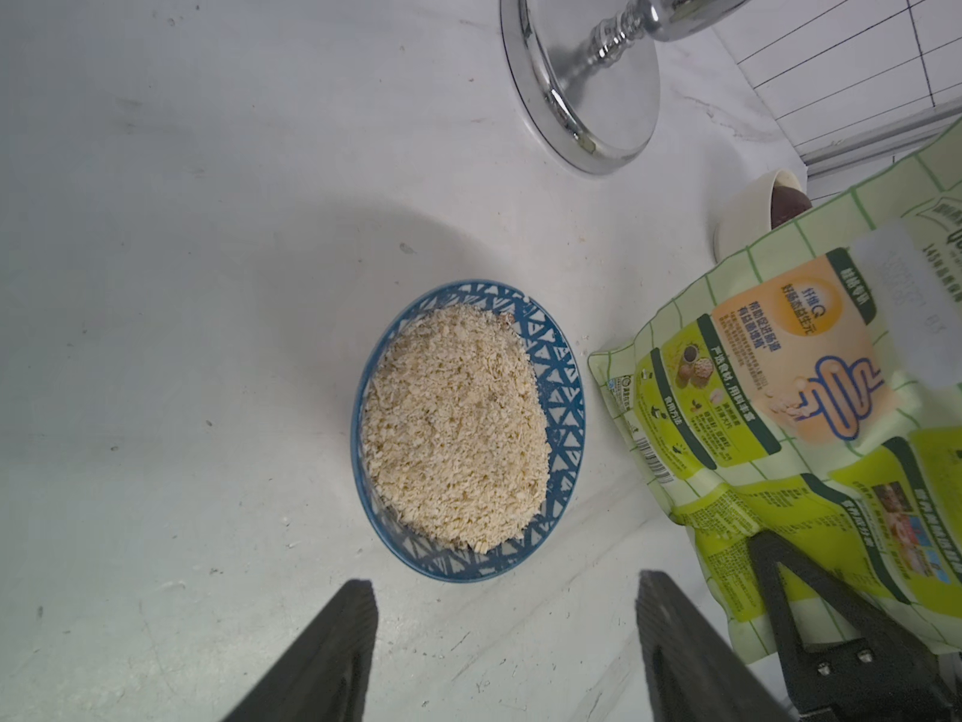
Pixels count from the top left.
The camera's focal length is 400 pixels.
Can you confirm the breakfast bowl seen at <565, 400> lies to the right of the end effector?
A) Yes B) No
A) Yes
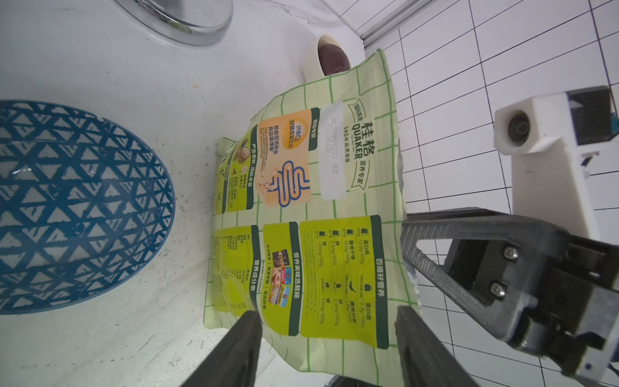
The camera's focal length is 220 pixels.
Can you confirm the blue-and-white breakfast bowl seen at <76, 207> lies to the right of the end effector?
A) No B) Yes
A) No
